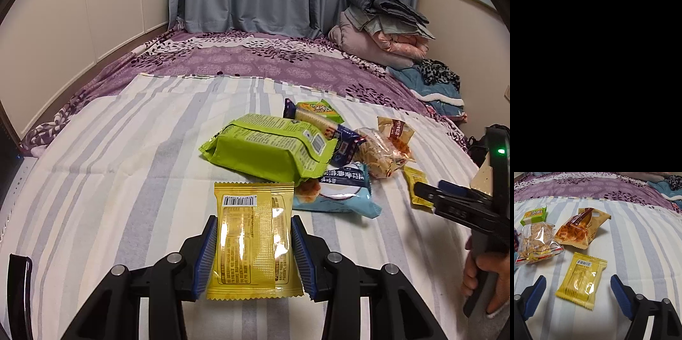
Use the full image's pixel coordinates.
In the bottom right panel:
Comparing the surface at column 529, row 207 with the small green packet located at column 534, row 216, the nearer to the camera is the small green packet located at column 534, row 216.
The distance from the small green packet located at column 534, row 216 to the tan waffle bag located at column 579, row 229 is 0.140 m.
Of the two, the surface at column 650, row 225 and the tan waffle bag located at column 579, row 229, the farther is the surface at column 650, row 225.
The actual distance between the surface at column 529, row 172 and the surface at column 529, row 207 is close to 1.173 m.
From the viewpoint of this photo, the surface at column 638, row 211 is 0.314 m away.
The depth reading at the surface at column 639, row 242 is 0.205 m.
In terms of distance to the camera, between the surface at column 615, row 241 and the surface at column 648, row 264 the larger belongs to the surface at column 615, row 241.
